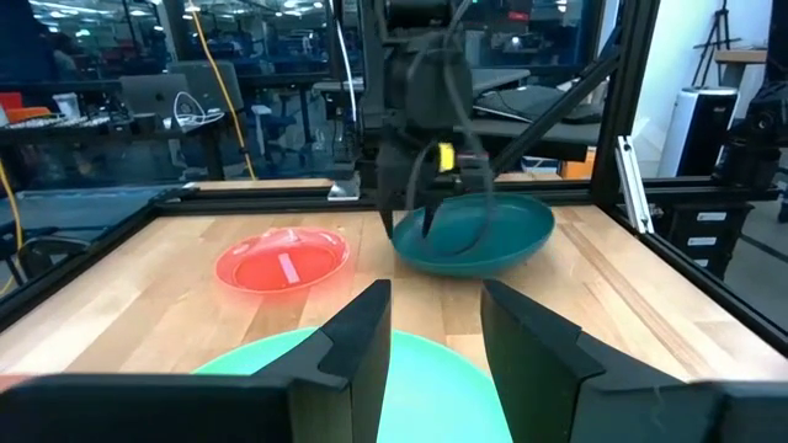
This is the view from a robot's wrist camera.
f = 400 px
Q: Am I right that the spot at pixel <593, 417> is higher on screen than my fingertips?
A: No.
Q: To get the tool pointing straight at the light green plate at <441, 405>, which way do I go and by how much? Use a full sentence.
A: To aim the arm at the light green plate at <441, 405>, jog it 21 millimeters right and 161 millimeters down.
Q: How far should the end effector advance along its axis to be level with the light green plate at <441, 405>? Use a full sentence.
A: Projected onto the approach axis, the distance from the fingertips to the light green plate at <441, 405> comes to 125 millimeters.
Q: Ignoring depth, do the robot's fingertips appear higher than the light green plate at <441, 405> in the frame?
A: Yes.
